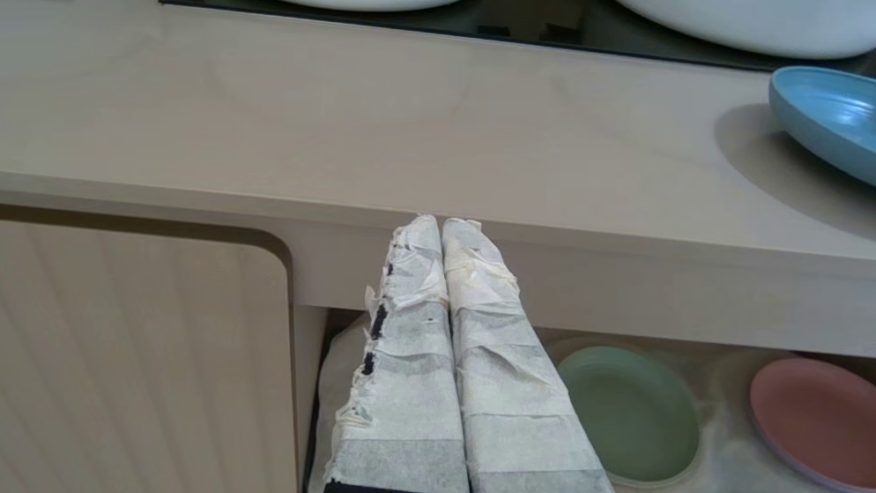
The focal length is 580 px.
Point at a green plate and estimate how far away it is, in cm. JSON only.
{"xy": [628, 413], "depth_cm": 77.6}
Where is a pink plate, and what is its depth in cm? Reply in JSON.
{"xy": [835, 424], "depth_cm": 77.9}
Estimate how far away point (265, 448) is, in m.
0.539
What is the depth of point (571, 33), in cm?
58.9
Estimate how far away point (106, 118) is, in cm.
39.2
